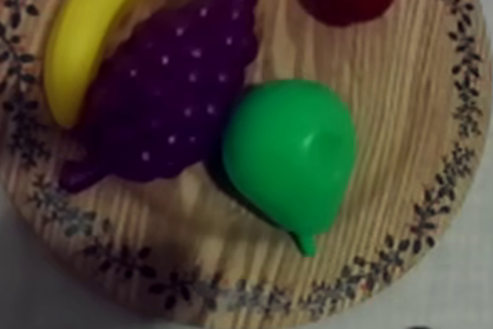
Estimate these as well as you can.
Any idea how wide the pear seen at (289, 154) is?
Answer:
0.068 meters
Camera distance of the pear seen at (289, 154)?
Answer:
0.252 meters
hey which is further back, the banana seen at (84, 33) or the wooden board seen at (412, 114)
Answer:
The wooden board
Compute the norm of the vector from the banana seen at (84, 33) to the pear seen at (289, 154).
Answer:
0.117 meters
